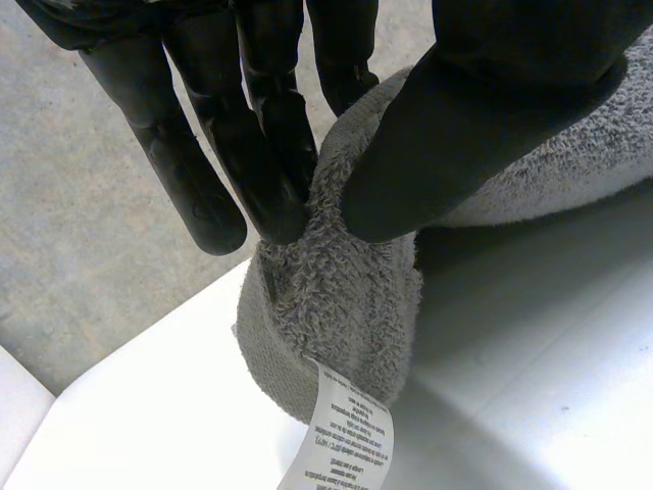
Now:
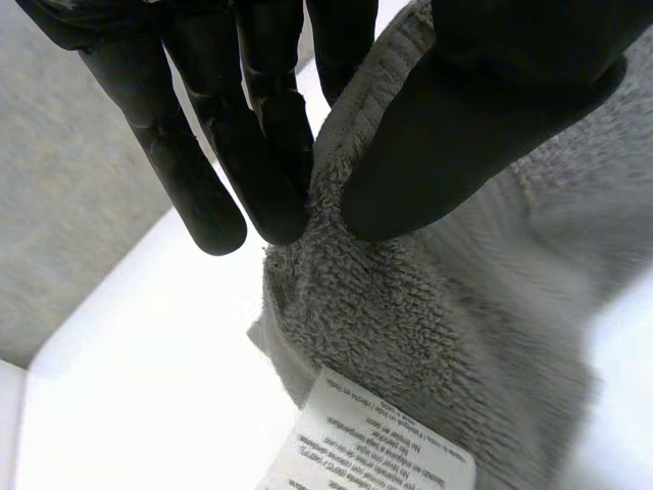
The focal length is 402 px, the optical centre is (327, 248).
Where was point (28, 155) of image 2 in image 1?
[125, 190]
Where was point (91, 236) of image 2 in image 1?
[156, 276]
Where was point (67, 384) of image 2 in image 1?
[81, 421]
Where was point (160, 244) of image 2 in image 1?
[216, 296]
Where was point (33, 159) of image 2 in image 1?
[128, 194]
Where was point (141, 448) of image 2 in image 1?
out of view
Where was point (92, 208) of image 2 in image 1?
[165, 250]
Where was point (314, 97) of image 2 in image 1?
hidden
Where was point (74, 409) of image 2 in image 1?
[74, 451]
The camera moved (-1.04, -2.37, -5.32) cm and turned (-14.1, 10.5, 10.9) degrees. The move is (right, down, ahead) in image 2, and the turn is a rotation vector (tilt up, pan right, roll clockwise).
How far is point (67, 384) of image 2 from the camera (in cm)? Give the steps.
Same point in image 1: (81, 421)
Lens distortion: small
Without the rotation = (81, 421) rotated by (14.1, -10.5, -10.9) degrees = (27, 378)
Shift in x = 27 − 67 = -40 px
Pixels from centre = 27 − 327 = -300 px
Depth = (focal length × move right − pixels from centre × move ahead) ÷ shift = (402 × (-1.04) − (-300) × (-5.32)) ÷ (-40) = (-418.08 − 1596) ÷ (-40) = -2014.08 ÷ (-40) = 50.4 cm
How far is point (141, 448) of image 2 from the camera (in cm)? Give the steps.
Same point in image 1: out of view, so can't triangulate
Estimated depth ≈ 36.2 cm
